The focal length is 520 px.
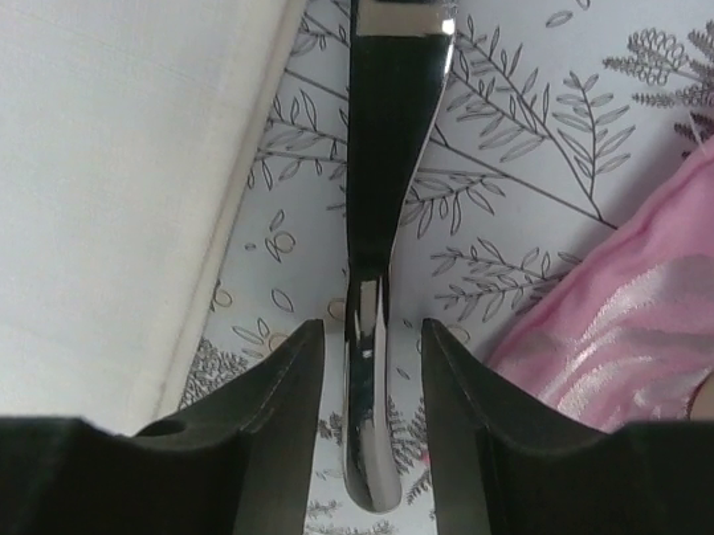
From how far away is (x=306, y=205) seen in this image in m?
0.14

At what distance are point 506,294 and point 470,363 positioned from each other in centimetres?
4.2

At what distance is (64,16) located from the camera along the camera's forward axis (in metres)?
0.12

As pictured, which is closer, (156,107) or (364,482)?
(156,107)

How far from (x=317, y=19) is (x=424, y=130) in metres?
0.03

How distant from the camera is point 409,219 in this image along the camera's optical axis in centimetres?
13.3

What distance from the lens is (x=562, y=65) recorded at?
109mm

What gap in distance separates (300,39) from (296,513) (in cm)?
9.8

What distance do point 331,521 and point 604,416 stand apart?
0.12 metres

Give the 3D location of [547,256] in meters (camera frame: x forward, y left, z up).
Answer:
(0.134, -0.050, 0.003)

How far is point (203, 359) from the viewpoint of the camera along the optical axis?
16.9cm

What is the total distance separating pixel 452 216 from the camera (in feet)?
0.43

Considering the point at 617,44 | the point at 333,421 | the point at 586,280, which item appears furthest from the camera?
the point at 333,421

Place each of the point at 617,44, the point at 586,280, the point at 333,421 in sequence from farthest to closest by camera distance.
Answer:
the point at 333,421, the point at 586,280, the point at 617,44

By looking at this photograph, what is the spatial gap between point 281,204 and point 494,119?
57 mm

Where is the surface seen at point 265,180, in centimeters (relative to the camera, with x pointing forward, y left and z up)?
(13.3, 2.3, 2.2)

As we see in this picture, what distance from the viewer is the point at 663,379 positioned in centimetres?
14.1

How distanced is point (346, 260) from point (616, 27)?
0.08m

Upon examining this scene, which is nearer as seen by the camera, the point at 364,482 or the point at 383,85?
the point at 383,85

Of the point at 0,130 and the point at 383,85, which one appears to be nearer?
the point at 383,85

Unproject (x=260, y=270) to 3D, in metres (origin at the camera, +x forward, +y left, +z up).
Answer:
(0.148, 0.027, -0.001)

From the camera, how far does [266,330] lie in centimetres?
15.9

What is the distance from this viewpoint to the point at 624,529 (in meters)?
0.04
